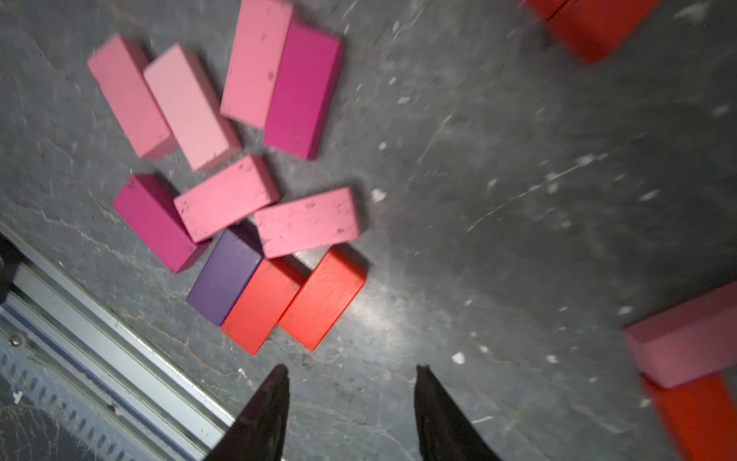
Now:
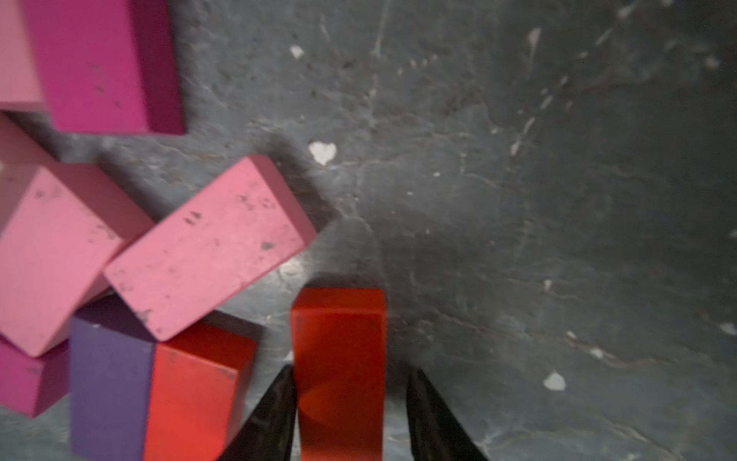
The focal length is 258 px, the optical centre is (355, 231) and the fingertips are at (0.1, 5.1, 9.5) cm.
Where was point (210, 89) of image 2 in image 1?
[334, 145]
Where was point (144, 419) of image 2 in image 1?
[237, 295]
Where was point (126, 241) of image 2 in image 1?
[270, 202]
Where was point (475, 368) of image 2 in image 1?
[418, 335]
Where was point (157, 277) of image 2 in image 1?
[280, 225]
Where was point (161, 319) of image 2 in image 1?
[272, 246]
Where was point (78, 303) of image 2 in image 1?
[232, 223]
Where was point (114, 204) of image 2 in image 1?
[267, 182]
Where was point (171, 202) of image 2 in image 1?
[292, 189]
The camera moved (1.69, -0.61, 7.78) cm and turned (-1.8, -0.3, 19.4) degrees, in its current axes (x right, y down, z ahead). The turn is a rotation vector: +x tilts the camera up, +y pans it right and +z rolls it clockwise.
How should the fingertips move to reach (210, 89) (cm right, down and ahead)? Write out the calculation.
Same point in image 1: (334, 145)
Lens distortion: small
Without the rotation = (334, 145) rotated by (1.8, 0.3, -19.4) degrees = (306, 148)
Parallax in x = 306 − 210 = 96 px
Pixels from centre = 306 − 355 = -49 px
Depth = (focal length × move right − pixels from centre × move ahead) / parallax = (258 × 1.69 − (-49) × 7.78) / 96 = (436.02 − (-381.22)) / 96 = 817.24 / 96 = 8.5 cm
Right of the camera ≈ -4.8 cm
Down from the camera ≈ -4.3 cm
Offset = (right, down, depth) − fingertips = (-4.8, -4.3, 8.5) − (0.1, 5.1, 9.5) = (-4.9, -9.4, -1.0) cm
Between the fingers? no
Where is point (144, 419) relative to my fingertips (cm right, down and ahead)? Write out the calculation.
Same point in image 1: (237, 295)
Lens distortion: small
Without the rotation = (237, 295) rotated by (1.8, 0.3, -19.4) degrees = (266, 321)
Parallax in x = 266 − 144 = 122 px
Pixels from centre = 266 − 355 = -89 px
Depth = (focal length × move right − pixels from centre × move ahead) / parallax = (258 × 1.69 − (-89) × 7.78) / 122 = (436.02 − (-692.42)) / 122 = 1128.44 / 122 = 9.2 cm
Right of the camera ≈ -7.6 cm
Down from the camera ≈ 6.3 cm
Offset = (right, down, depth) − fingertips = (-7.6, 6.3, 9.2) − (0.1, 5.1, 9.5) = (-7.7, 1.2, -0.3) cm
Between the fingers? no
